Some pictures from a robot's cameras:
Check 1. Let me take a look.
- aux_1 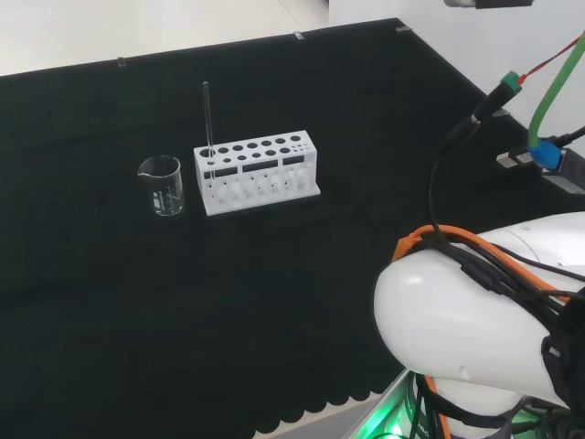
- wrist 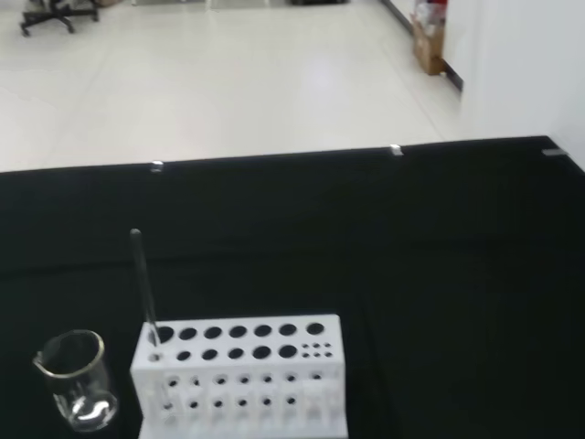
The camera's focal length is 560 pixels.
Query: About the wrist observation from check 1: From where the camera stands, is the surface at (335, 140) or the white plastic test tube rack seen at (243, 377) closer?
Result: white plastic test tube rack seen at (243, 377)
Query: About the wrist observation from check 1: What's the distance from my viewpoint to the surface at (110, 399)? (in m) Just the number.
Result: 0.640
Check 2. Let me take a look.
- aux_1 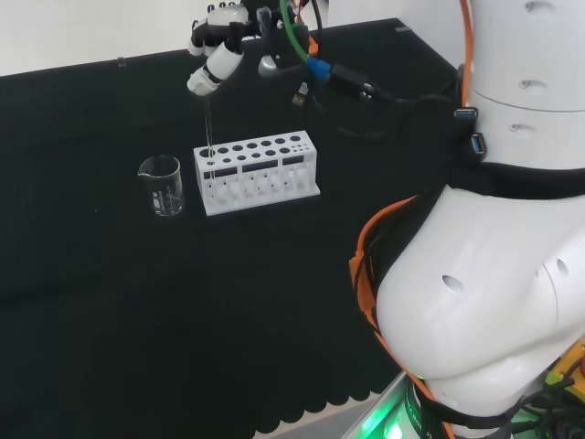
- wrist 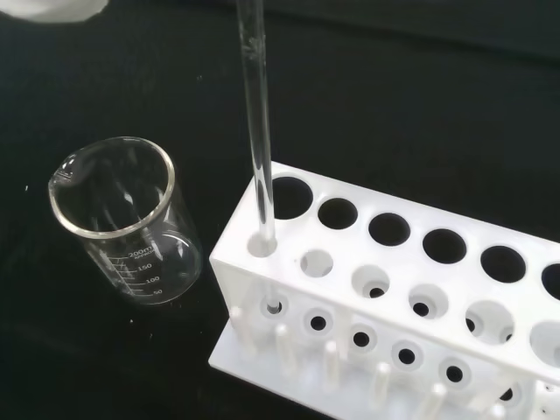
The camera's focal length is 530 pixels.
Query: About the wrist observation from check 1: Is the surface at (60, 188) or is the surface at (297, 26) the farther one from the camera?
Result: surface at (297, 26)
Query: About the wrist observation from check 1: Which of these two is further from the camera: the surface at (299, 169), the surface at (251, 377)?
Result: surface at (299, 169)
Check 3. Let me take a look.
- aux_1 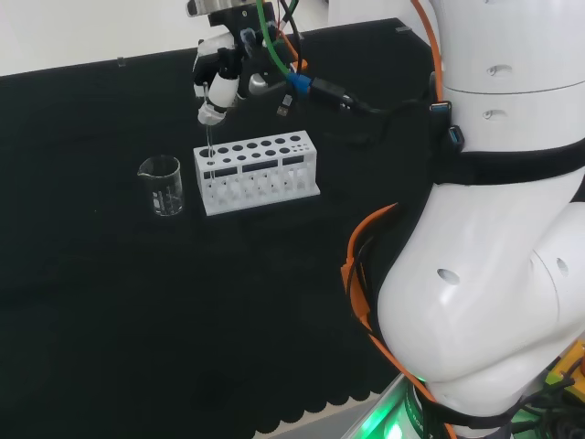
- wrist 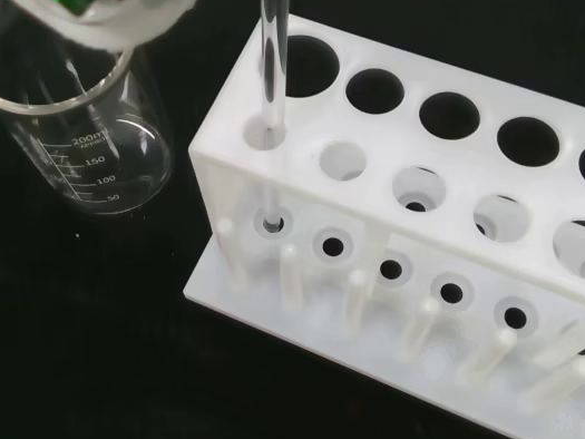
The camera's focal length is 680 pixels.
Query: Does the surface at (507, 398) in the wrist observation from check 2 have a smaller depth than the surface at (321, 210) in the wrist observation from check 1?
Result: yes
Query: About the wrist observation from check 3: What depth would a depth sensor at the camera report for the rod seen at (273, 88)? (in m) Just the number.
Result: 0.223
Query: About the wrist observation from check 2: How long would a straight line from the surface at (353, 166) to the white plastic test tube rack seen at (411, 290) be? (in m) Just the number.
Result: 0.171
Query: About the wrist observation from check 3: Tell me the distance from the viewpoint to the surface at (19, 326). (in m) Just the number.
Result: 0.307
